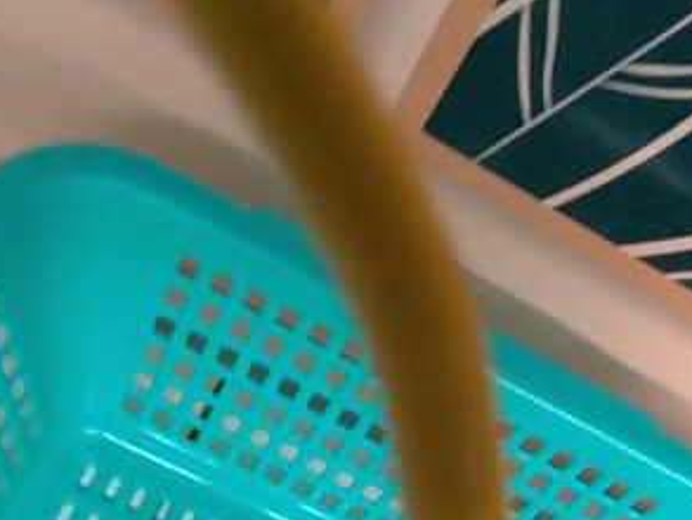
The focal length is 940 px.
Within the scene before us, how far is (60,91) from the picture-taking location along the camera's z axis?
1.154ft

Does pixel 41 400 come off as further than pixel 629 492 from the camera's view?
Yes

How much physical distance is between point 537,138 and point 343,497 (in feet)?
0.453

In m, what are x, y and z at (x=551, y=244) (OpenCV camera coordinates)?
(0.070, -0.005, 0.315)

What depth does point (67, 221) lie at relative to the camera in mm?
263

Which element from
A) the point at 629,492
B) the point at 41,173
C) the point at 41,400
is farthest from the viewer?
the point at 41,400

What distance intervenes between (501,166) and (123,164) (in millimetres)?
114

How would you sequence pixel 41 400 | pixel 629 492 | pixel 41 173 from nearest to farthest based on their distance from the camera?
pixel 41 173 < pixel 629 492 < pixel 41 400

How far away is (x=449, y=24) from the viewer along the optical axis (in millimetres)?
272

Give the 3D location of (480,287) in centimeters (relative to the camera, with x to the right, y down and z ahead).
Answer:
(4.8, 1.0, 33.2)

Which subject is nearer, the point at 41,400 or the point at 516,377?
the point at 516,377

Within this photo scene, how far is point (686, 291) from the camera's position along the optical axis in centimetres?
30.7

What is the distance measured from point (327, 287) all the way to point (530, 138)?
0.079 metres

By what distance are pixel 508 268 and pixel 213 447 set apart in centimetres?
11.9

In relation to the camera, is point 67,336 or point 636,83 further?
point 67,336

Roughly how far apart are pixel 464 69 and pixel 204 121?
98 mm

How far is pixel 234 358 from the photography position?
299 millimetres

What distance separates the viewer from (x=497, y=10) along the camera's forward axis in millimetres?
263

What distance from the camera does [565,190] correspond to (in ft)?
0.976

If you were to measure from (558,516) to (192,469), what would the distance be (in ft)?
0.418

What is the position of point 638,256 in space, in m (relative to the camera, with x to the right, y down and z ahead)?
(0.098, -0.002, 0.305)

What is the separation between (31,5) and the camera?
1.080 feet

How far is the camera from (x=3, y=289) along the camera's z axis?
0.255 m
